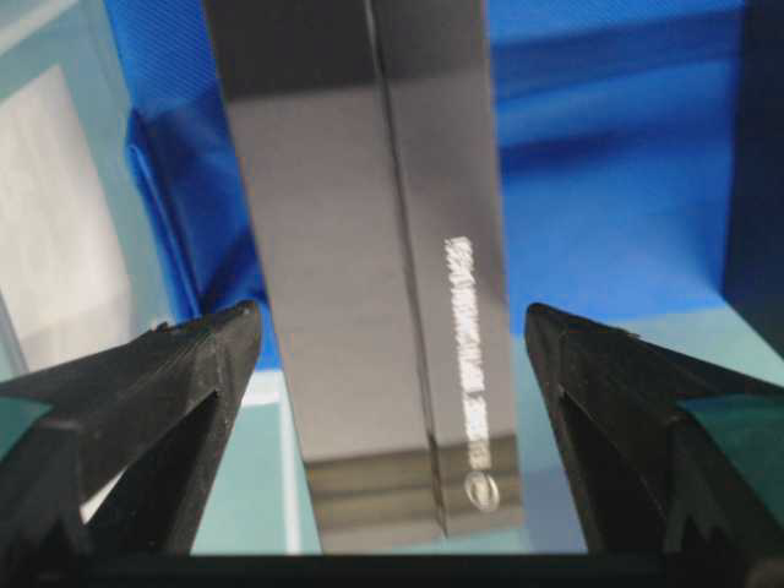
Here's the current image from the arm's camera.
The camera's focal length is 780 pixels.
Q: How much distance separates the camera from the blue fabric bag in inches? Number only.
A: 9.8
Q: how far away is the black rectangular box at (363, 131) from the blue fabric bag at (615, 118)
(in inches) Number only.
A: 5.0
